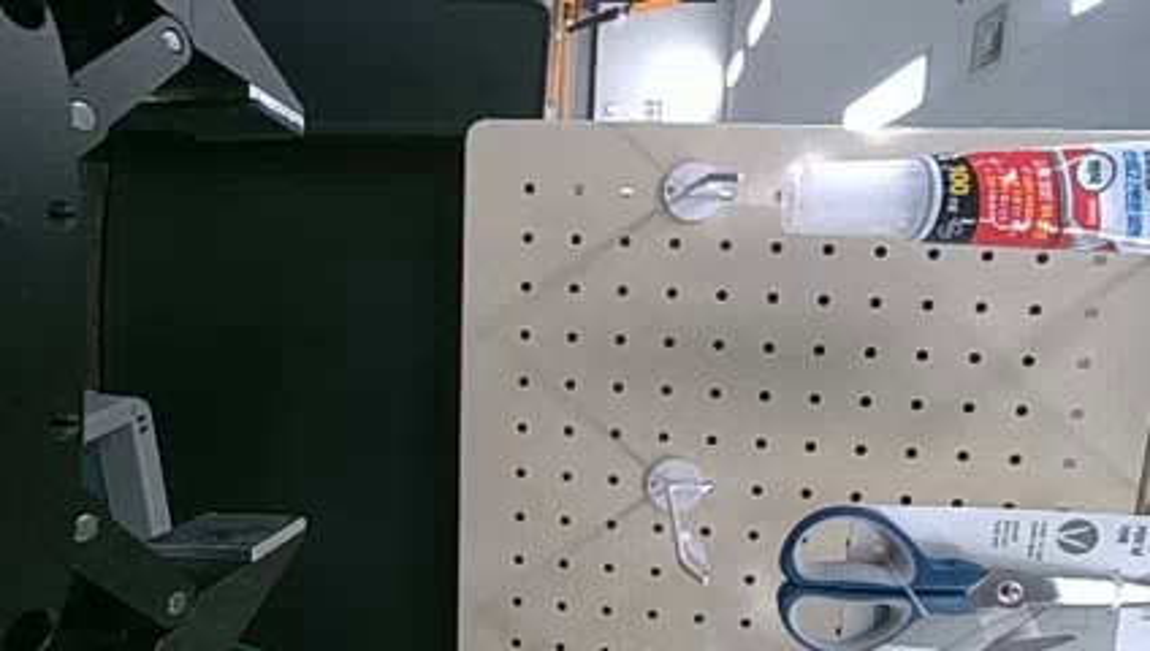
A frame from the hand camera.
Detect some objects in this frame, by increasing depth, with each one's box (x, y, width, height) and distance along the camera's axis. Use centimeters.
1. white hook: [662, 163, 84, 59], 33.6 cm
2. beige pegboard: [461, 122, 689, 529], 34.7 cm
3. white hook: [646, 458, 67, 128], 35.3 cm

